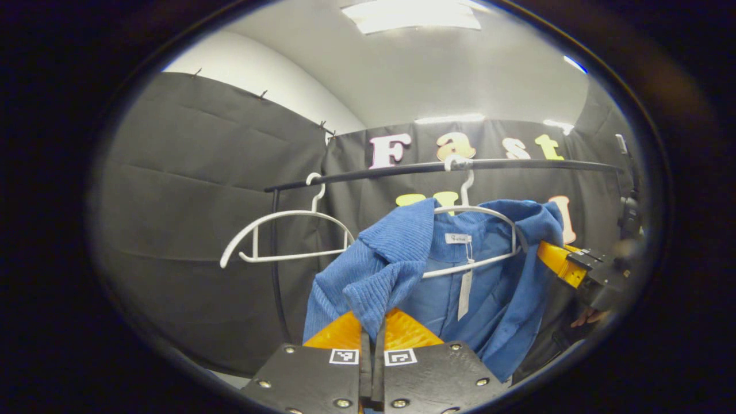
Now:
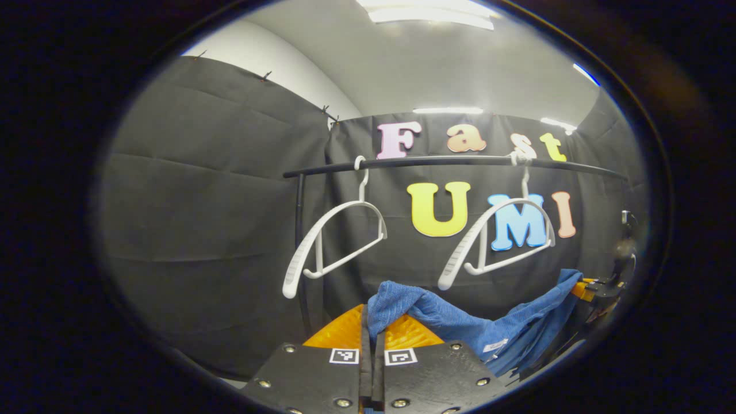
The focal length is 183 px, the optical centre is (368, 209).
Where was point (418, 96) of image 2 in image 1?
[417, 106]
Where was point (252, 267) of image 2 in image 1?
[249, 269]
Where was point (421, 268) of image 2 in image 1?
hidden
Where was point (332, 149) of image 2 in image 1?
[327, 163]
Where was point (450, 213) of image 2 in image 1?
hidden
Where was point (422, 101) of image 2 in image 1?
[421, 111]
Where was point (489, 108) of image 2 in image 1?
[485, 114]
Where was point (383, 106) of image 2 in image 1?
[383, 119]
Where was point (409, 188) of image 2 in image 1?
[398, 200]
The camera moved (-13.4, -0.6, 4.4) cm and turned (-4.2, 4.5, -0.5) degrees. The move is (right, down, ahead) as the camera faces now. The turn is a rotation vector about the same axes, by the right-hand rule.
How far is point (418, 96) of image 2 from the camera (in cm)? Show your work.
Match in image 1: (417, 106)
Lens distortion: too large to triangulate
Depth by eye ~ 202.9 cm
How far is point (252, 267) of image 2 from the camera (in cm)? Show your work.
Match in image 1: (249, 269)
Lens distortion: too large to triangulate
Depth by eye ~ 63.4 cm
